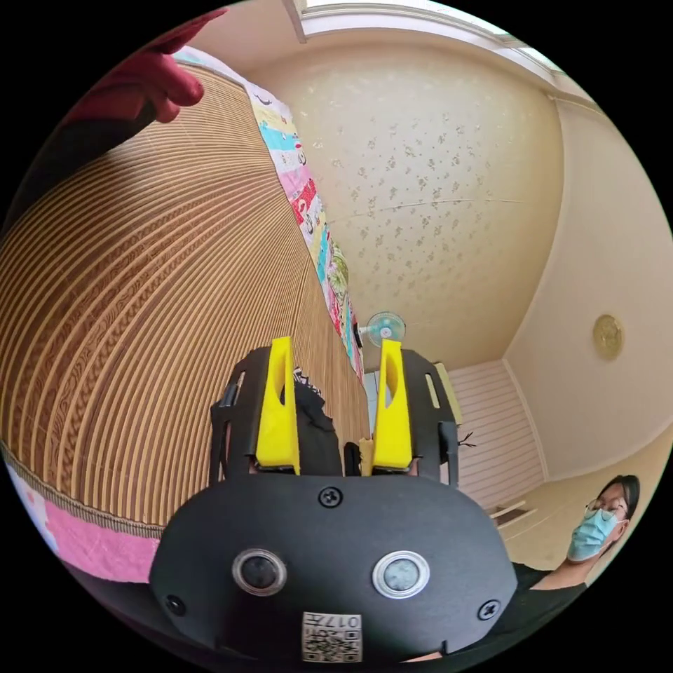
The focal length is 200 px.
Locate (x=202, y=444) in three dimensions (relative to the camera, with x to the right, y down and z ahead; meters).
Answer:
(-0.186, 0.137, 0.213)

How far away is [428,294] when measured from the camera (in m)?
2.145

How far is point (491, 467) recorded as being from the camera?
6.897 ft

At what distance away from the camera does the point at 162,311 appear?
0.633ft

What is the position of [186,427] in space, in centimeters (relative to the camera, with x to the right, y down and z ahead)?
(-19.6, 10.8, 19.6)

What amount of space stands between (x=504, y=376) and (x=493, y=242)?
8.333ft

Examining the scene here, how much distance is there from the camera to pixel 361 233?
1.640 metres

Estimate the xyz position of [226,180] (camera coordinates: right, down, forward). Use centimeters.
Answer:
(-25.8, -37.0, 31.4)

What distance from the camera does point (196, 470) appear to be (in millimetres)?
188

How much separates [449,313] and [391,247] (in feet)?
4.057

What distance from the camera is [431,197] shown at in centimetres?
135.3

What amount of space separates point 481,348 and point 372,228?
2.726 m

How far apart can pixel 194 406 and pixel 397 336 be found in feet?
6.648

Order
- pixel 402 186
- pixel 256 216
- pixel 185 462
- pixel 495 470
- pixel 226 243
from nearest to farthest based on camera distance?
1. pixel 185 462
2. pixel 226 243
3. pixel 256 216
4. pixel 402 186
5. pixel 495 470

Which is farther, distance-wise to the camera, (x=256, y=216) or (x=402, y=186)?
(x=402, y=186)

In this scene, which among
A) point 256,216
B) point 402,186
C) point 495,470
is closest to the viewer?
point 256,216

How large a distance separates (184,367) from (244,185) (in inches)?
18.98

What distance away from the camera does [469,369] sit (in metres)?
3.220

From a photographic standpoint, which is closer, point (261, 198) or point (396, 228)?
point (261, 198)

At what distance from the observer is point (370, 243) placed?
1715 millimetres

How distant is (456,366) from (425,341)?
1109mm

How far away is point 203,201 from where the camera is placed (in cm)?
25.8

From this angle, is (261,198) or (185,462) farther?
(261,198)
